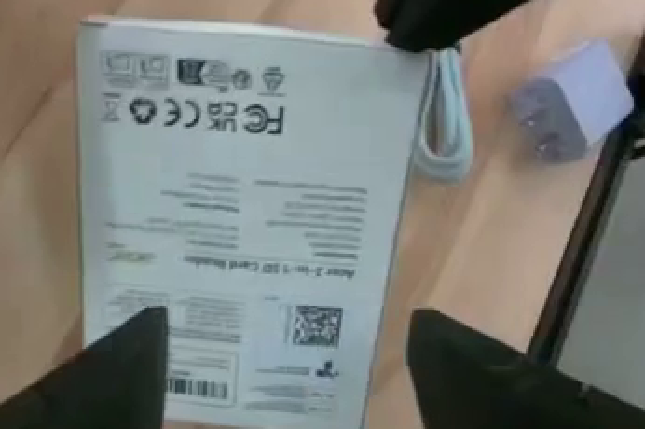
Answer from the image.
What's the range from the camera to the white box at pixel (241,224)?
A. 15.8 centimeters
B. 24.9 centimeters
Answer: A
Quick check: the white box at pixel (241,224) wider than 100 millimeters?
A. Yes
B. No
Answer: B
